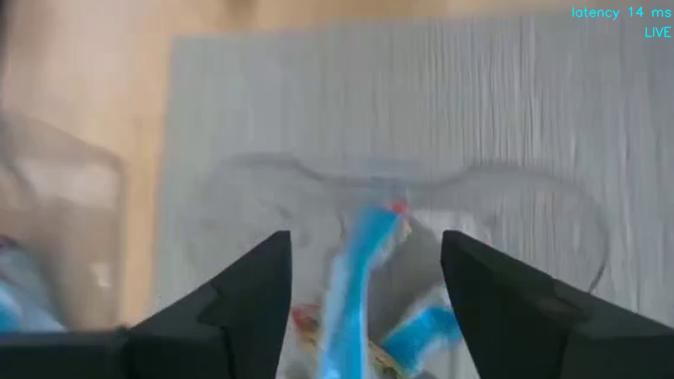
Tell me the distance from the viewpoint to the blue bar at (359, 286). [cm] 21.1 cm.
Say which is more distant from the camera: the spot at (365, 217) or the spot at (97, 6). The spot at (97, 6).
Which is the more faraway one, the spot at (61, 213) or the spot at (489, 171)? The spot at (61, 213).
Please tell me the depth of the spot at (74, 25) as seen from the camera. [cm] 30.7 cm.
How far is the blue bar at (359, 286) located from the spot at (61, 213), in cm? 23.5 cm.
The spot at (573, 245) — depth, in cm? 22.7 cm.
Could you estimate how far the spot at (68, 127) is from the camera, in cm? 29.4 cm.
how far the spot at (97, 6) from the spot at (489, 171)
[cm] 33.2 cm.
